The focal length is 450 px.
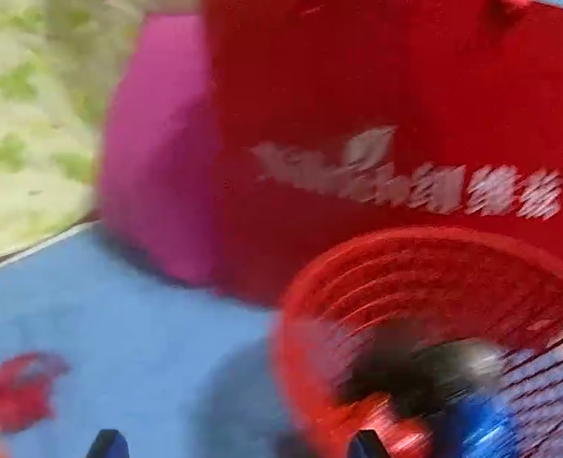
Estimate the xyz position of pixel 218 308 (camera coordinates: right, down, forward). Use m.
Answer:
(-0.069, 0.087, 0.484)

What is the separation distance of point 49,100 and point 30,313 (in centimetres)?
56.8

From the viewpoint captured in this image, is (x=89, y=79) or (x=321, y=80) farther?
(x=89, y=79)

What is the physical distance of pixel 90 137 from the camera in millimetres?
893

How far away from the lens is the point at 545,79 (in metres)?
0.264

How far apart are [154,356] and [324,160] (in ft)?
0.813

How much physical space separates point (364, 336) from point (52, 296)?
1.389 ft

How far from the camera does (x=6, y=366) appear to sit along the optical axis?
33.1cm

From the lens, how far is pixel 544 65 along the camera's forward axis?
0.851 ft

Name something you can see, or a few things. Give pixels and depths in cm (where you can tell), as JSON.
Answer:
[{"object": "black bag", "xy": [426, 375]}, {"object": "red paper bag", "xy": [410, 146], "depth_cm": 31.0}, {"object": "blue cloth", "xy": [162, 378], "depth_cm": 38.8}, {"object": "pink bag", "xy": [157, 168], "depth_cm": 49.8}]

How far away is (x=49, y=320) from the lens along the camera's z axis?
486 mm

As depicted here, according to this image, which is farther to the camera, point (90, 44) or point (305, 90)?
point (90, 44)

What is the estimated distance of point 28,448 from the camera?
0.309m

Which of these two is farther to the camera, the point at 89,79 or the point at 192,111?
the point at 89,79

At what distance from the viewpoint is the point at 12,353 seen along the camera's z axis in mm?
432

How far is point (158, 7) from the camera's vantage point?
69.1 cm

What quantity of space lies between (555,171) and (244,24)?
0.843 ft

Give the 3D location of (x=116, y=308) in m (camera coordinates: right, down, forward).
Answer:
(-0.196, 0.091, 0.499)
